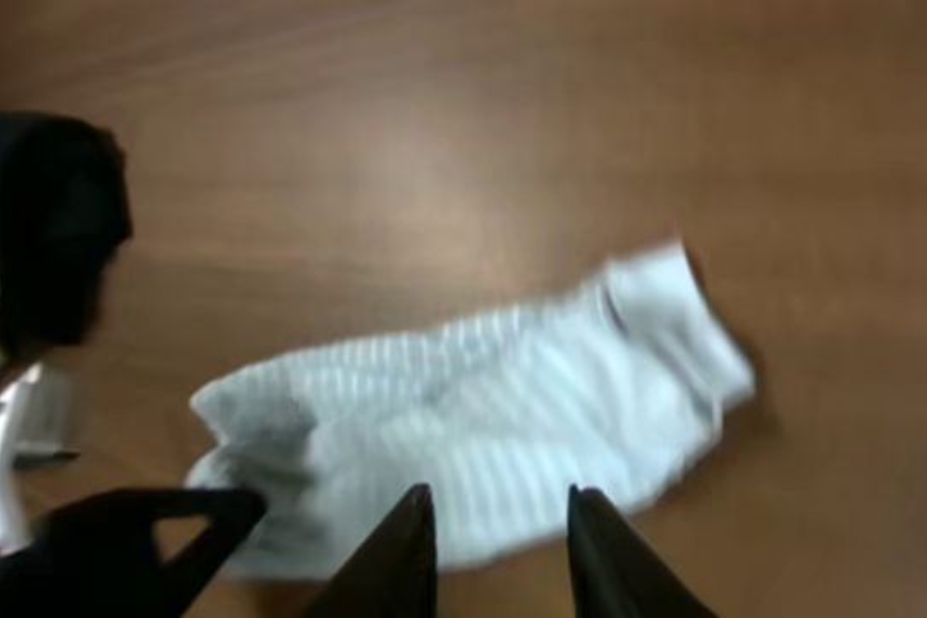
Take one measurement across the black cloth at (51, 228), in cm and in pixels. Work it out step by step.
True size ~ 16.2 cm
Endpoints: (51, 115), (51, 342)
Size in the image = 342 - 115 = 227 px
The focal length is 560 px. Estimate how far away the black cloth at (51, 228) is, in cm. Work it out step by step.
Distance = focal length * true size / size in the image = 560 * 16.2 / 227 = 40.0 cm
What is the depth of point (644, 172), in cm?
23.5
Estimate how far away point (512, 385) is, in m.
0.259
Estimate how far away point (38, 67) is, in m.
0.454
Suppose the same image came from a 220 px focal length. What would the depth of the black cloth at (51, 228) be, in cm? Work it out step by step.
Distance = focal length * true size / size in the image = 220 * 16.2 / 227 = 15.7 cm
